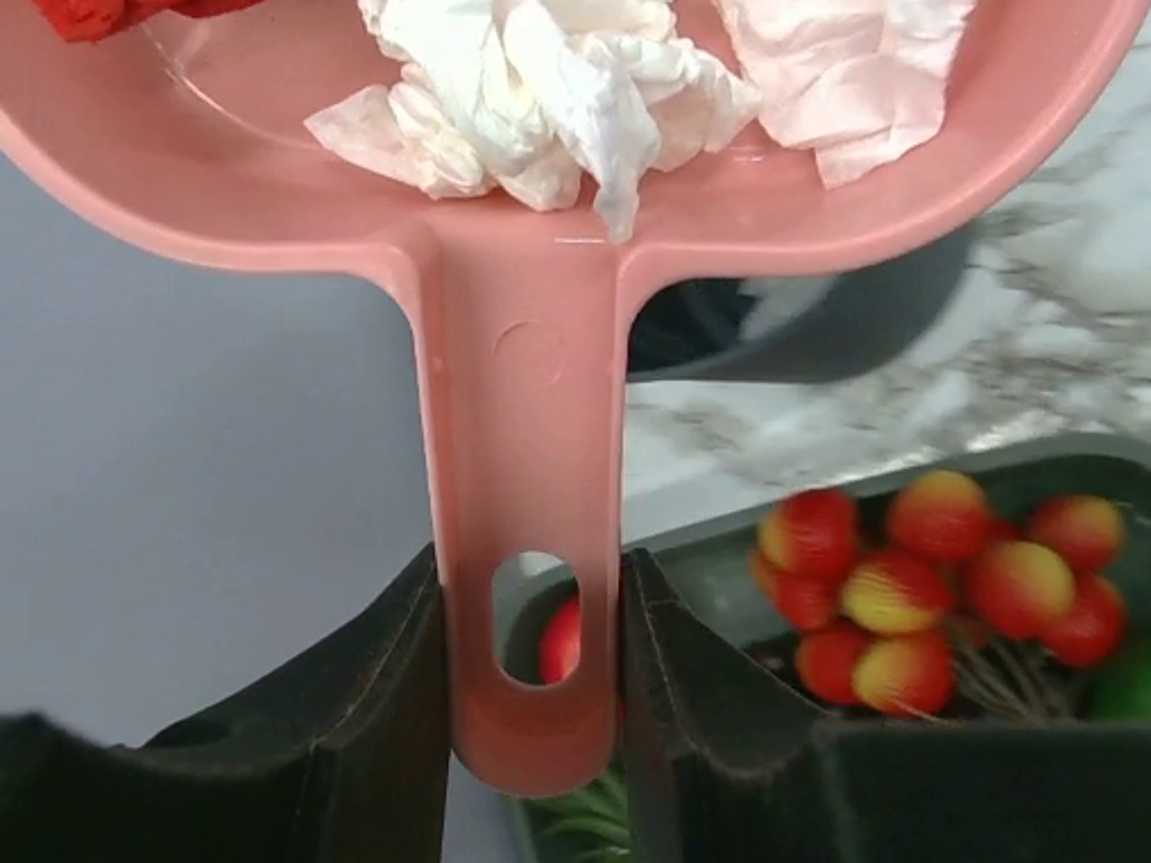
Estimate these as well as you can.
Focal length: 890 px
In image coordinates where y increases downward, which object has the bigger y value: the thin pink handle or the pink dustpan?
the thin pink handle

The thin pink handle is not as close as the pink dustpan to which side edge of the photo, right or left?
left

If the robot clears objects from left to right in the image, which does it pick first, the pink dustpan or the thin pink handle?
the pink dustpan

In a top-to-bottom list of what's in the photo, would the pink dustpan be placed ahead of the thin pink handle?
yes

